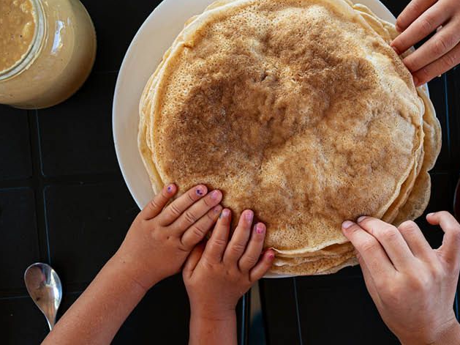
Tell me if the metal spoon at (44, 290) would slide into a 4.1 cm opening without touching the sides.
Yes
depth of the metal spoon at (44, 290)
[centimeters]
46
